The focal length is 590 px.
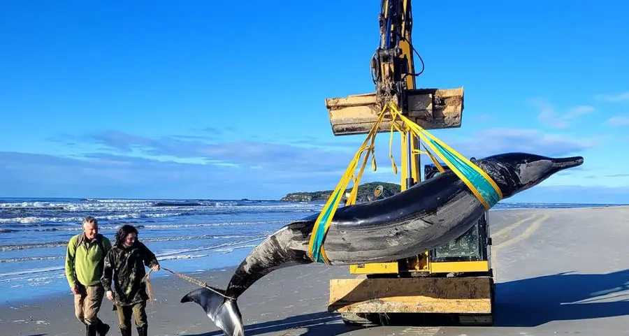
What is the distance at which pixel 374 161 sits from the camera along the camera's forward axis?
677 centimetres

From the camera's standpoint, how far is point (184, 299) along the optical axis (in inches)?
282

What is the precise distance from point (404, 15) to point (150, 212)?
40.9 meters

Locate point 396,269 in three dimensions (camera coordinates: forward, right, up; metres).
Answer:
(8.09, 1.13, -1.40)

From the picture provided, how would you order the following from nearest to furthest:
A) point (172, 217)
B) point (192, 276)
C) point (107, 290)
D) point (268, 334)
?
point (107, 290)
point (268, 334)
point (192, 276)
point (172, 217)

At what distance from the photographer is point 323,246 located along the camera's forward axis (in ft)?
18.9

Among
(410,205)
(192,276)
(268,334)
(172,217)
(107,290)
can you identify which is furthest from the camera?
(172,217)

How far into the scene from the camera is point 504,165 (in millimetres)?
5664

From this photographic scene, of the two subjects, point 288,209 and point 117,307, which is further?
point 288,209

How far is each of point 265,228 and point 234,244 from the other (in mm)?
7569

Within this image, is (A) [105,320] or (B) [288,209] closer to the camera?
(A) [105,320]

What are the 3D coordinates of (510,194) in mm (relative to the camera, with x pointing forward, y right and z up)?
(5688, 1904, -258)

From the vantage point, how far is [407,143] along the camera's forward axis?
317 inches

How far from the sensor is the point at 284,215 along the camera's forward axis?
45.1 meters

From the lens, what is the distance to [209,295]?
23.2 ft

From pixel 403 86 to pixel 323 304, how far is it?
478 centimetres

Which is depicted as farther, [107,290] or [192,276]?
[192,276]

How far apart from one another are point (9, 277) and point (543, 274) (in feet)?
39.2

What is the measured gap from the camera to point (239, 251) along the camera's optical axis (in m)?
19.2

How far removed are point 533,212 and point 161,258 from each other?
35894 millimetres

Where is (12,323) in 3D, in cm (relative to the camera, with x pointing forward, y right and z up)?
(892, -461, -237)

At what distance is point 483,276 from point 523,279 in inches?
198

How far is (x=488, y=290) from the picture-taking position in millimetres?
7531
